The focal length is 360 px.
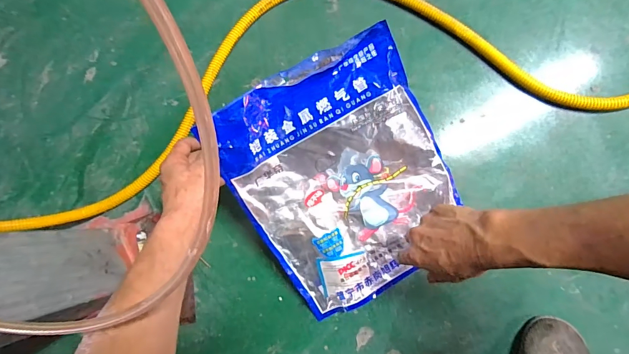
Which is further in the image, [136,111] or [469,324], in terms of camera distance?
[136,111]

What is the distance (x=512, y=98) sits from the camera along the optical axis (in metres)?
0.572

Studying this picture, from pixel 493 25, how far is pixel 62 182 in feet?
2.558

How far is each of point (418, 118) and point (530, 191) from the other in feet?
0.713

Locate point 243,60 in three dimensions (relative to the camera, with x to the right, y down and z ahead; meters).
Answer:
(-0.123, -0.204, 0.635)

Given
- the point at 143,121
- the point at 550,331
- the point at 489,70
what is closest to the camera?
the point at 550,331

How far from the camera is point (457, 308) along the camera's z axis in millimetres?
552

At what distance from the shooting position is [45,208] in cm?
64.8

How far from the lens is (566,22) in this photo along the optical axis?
0.575m

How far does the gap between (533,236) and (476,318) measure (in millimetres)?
289

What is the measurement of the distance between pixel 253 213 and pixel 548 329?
44.4 centimetres

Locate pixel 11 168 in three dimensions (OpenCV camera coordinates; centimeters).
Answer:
(-55.3, -1.5, 66.5)

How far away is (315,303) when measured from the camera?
1.849ft

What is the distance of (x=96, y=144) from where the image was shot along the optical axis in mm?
645

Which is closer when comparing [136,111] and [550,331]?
[550,331]

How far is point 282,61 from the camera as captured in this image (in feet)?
2.040

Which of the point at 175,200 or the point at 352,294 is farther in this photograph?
the point at 352,294

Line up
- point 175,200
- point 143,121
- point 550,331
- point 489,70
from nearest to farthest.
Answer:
point 175,200
point 550,331
point 489,70
point 143,121

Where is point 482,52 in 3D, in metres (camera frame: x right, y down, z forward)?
(0.264, -0.197, 0.573)

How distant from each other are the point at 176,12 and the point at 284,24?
205mm

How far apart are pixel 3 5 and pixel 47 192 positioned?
38.7 cm

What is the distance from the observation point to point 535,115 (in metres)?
0.563

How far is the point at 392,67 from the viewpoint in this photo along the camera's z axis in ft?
1.592
